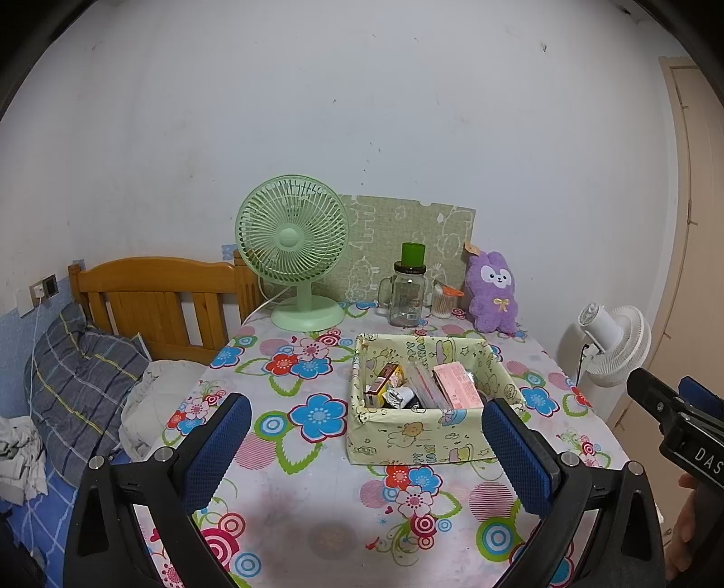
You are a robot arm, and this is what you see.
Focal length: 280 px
[request] What's the spatial distance between the green desk fan seen at column 294, row 249 and the pink packet seen at column 457, row 391? Report lengths in cm.
[reply] Straight line: 35.0 centimeters.
[request] does the green desk fan seen at column 294, row 249 sit closer to the lens than the patterned board seen at column 407, row 235 does
(Y/N)
[reply] Y
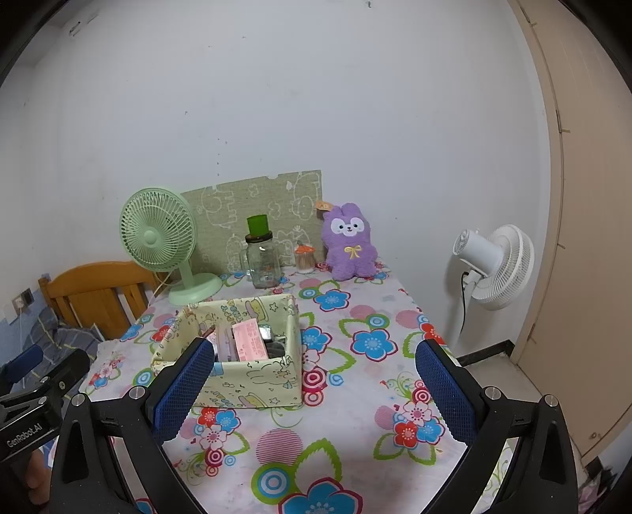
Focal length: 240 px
[request] What's the spatial distance between the white floor fan seen at column 494, row 265 and the surface at column 209, row 307? Report lengths in cm.
[reply] Straight line: 75.8 centimeters.
[request] does the surface at column 204, row 424 sit closer to the lens than the surface at column 491, row 242 does
(Y/N)
[reply] Y
